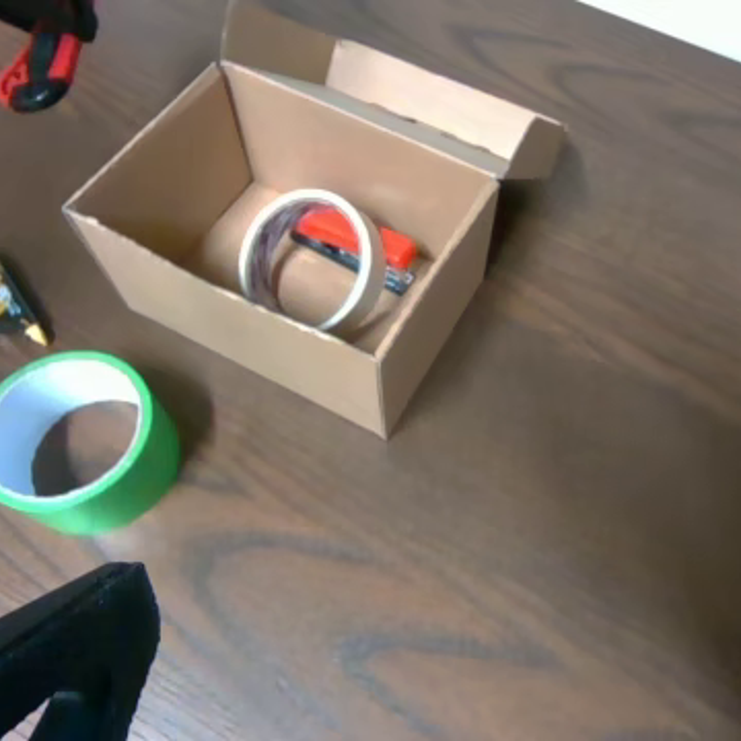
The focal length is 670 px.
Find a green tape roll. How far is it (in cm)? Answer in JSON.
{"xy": [64, 381], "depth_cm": 37.0}
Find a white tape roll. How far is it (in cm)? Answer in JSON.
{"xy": [365, 291], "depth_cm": 39.0}
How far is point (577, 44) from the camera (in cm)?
58.5
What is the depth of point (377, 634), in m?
0.350
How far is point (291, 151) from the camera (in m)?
0.441
